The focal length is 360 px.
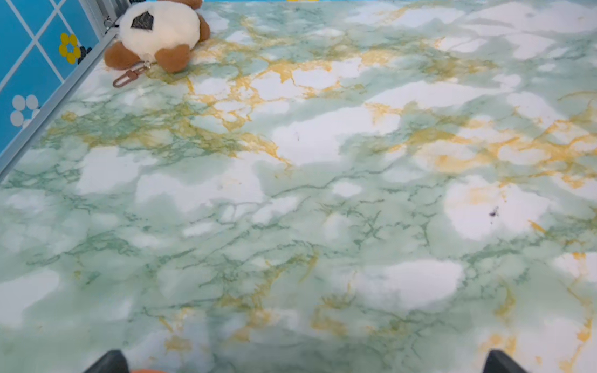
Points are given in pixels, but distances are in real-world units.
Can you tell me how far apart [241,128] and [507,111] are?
19.4cm

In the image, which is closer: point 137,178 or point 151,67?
point 137,178

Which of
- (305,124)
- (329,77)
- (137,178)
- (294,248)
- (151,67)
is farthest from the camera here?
(151,67)

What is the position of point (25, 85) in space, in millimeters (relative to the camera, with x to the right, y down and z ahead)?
(-273, -95, 355)

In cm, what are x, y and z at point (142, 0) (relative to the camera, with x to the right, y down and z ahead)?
(-19.7, -22.0, 44.3)

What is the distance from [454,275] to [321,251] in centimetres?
7.1

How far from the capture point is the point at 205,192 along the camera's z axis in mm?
236

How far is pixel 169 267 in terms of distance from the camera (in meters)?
0.207

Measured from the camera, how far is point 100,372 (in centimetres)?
8.7

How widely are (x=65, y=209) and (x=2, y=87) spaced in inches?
7.42

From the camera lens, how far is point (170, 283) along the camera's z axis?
0.201 meters

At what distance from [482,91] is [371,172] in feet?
0.381

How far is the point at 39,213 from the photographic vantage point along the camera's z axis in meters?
0.233

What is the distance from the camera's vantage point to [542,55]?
297 millimetres

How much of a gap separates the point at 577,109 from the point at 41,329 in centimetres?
35.9

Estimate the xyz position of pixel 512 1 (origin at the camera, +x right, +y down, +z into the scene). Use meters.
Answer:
(0.213, -0.173, 0.353)

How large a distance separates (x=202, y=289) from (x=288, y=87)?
0.167 m

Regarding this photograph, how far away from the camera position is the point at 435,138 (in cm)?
25.1

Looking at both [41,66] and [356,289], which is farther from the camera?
[41,66]

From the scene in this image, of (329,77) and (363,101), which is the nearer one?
(363,101)

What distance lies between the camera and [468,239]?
0.204m

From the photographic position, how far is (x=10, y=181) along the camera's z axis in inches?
9.81

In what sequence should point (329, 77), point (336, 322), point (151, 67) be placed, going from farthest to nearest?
point (151, 67)
point (329, 77)
point (336, 322)
